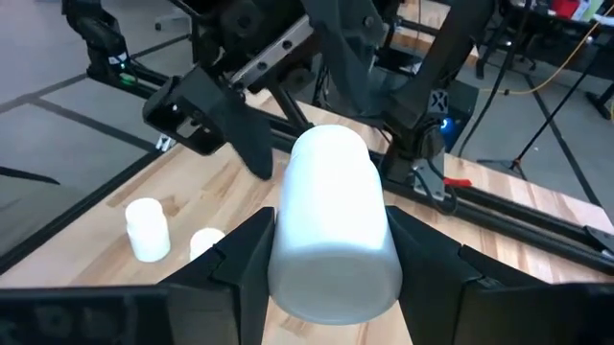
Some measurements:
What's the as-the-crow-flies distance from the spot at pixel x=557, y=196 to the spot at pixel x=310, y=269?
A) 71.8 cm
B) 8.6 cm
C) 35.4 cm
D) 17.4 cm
A
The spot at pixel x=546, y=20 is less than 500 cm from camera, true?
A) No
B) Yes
B
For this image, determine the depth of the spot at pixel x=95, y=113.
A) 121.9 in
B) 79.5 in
B
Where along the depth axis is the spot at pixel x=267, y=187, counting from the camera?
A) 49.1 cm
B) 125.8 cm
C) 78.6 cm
A
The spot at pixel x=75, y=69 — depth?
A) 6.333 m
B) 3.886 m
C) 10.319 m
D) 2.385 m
D
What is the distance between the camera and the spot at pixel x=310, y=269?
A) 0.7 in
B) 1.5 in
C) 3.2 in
C
